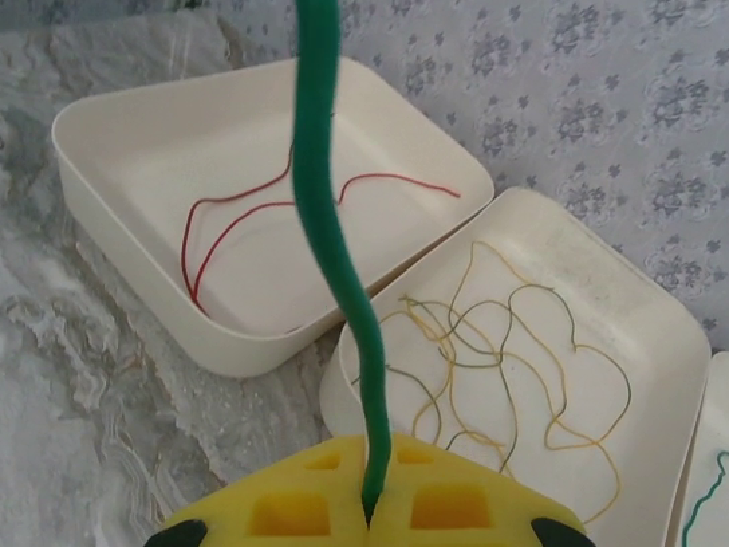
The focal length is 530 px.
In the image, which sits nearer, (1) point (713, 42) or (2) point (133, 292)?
(2) point (133, 292)

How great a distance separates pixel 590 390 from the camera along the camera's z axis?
0.515 m

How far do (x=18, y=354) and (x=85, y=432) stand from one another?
2.80 inches

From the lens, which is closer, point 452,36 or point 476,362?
point 476,362

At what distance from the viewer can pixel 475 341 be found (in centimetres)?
49.8

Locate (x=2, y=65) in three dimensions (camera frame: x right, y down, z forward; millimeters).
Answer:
(-352, -202, 497)

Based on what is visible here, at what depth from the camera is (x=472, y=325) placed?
0.510 metres

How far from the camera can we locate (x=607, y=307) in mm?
582

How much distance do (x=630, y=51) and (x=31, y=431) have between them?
0.555 m

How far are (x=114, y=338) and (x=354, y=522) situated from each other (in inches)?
14.07

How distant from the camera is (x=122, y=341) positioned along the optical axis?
1.227 feet

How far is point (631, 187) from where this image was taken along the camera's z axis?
519mm

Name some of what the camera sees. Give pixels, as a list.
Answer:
- green cable [318,142]
- red cables [261,205]

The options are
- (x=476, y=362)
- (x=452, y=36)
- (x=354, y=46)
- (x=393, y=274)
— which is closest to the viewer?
(x=393, y=274)

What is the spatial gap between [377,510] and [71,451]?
0.321 m

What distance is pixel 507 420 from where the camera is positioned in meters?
0.455

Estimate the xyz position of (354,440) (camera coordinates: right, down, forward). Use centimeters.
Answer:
(-0.2, 2.8, 8.8)

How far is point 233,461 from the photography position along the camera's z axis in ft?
1.156
